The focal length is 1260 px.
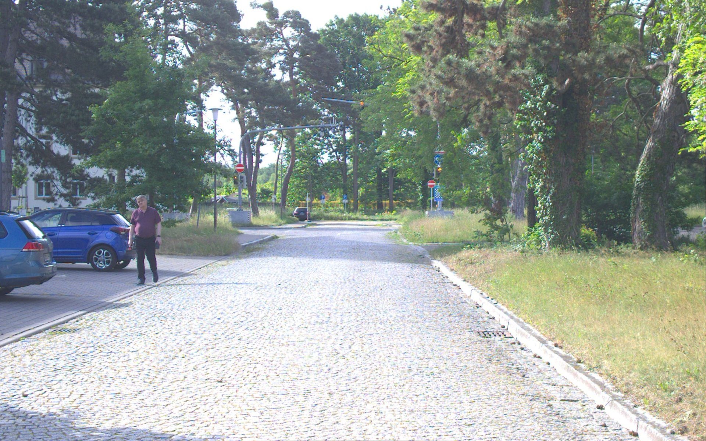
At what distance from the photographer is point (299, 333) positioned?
15.3 meters

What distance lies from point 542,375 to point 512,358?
139cm

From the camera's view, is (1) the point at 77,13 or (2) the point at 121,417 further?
(1) the point at 77,13

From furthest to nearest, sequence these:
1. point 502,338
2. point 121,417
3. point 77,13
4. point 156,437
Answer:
point 77,13 > point 502,338 > point 121,417 > point 156,437

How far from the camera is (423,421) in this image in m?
9.14

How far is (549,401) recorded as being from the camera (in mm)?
10344

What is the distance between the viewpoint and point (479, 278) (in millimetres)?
24498

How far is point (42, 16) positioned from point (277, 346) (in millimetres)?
36011

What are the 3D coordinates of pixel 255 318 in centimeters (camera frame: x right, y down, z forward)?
(-130, 138, 1716)

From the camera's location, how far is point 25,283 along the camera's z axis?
20.4m

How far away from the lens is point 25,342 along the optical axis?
49.4ft

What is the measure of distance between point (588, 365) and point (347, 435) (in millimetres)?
4035

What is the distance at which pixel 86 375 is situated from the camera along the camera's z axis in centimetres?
1169

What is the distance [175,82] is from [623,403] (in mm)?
33164

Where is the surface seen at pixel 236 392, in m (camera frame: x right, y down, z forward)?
(-0.95, 1.45, 10.43)

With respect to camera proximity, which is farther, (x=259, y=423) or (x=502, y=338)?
(x=502, y=338)

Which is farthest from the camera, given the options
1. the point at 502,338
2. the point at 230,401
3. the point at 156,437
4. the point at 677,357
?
the point at 502,338

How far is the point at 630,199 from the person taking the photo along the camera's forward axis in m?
33.7

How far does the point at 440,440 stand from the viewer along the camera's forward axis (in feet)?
27.4

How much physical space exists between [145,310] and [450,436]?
35.9 ft

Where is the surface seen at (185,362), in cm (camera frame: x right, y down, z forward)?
(-162, 143, 1237)

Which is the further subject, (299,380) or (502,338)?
(502,338)

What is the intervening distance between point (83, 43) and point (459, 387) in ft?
135
